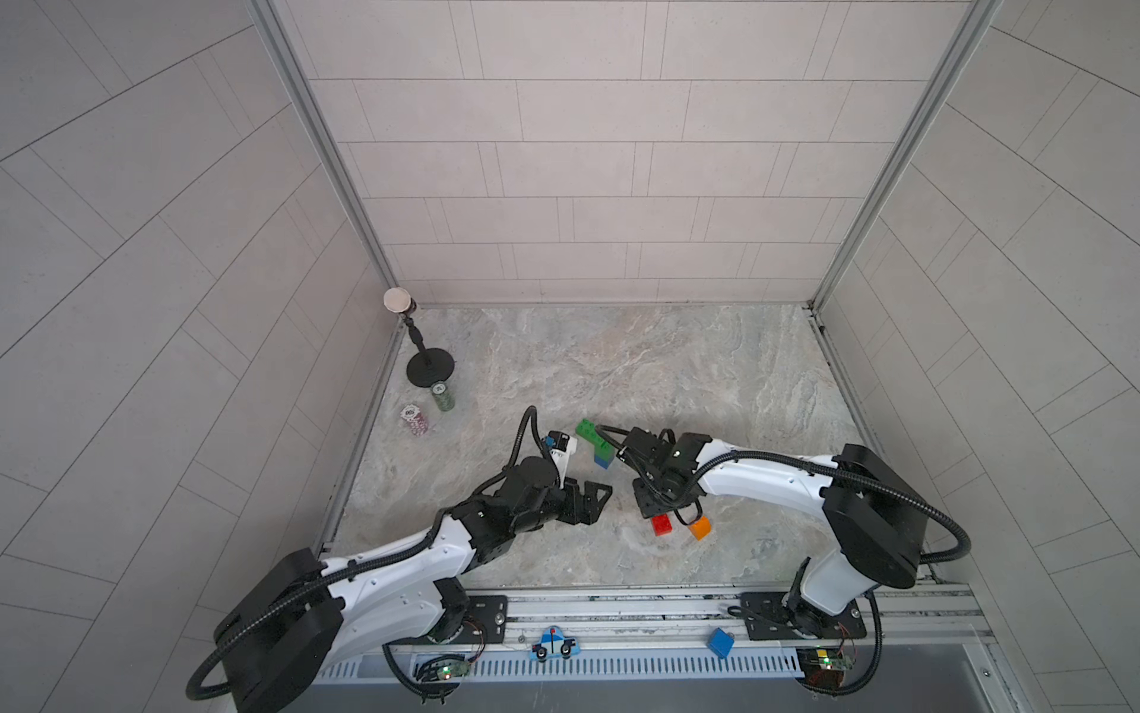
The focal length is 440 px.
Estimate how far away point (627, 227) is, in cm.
106.8
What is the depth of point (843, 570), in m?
0.54
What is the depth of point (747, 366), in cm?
108.3
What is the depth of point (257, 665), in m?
0.39
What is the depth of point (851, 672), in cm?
68.4
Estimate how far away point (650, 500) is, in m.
0.76
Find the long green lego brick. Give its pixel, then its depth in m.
(585, 426), 0.871 m
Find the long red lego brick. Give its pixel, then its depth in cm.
(662, 526), 82.1 cm
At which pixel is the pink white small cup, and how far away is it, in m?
(417, 423), 0.924 m
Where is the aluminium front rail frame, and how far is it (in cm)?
(692, 634), 72.8 cm
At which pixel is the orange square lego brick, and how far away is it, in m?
(702, 528), 0.826 m
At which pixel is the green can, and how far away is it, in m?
(445, 398), 0.964 m
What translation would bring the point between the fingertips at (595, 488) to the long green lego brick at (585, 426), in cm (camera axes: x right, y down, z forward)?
-2.0, -10.0, 6.6
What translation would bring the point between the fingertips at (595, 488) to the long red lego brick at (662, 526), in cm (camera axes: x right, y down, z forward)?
12.6, 7.7, 1.6
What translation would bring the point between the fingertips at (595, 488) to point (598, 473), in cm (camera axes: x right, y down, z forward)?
0.8, 0.3, 9.6
